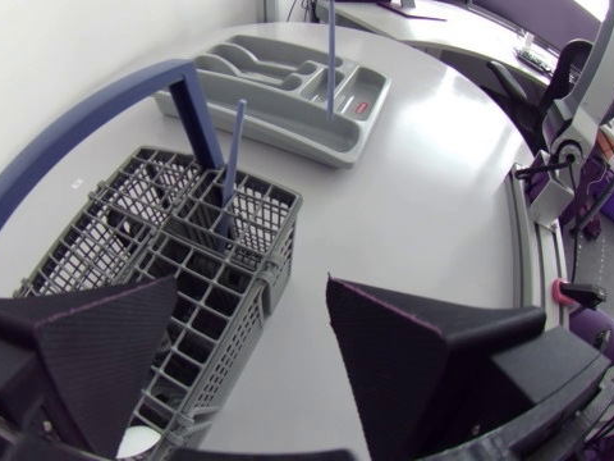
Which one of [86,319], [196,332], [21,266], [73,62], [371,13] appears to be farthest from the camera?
[371,13]

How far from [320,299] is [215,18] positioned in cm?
104.9

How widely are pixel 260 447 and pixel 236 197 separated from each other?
0.21 metres

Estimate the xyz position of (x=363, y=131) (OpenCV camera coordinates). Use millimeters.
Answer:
(80, -132, 374)

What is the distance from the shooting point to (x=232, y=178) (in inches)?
7.32

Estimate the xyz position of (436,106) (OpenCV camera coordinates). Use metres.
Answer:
(0.268, -0.237, 0.503)

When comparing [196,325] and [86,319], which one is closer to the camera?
[86,319]

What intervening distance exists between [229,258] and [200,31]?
983 millimetres

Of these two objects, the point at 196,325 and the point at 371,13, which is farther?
the point at 371,13

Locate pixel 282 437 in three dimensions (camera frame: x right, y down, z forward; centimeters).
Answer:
(-1.3, 17.7, 20.2)

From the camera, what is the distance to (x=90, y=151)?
1.210 ft

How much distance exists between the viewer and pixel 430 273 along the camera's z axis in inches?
11.87

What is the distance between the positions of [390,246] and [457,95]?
1.528 feet

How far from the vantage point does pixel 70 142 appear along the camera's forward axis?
0.09 meters

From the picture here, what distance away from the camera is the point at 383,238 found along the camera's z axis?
0.32 m

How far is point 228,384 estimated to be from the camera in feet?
0.64

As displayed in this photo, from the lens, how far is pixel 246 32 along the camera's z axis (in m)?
0.68

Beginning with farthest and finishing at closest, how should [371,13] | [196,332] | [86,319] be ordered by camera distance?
[371,13] → [196,332] → [86,319]

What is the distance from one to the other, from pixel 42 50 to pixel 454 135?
841 mm

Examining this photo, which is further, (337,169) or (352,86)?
(352,86)

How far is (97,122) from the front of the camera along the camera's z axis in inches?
3.72

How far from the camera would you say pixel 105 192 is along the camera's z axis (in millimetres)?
177

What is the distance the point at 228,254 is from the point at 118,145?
367 millimetres
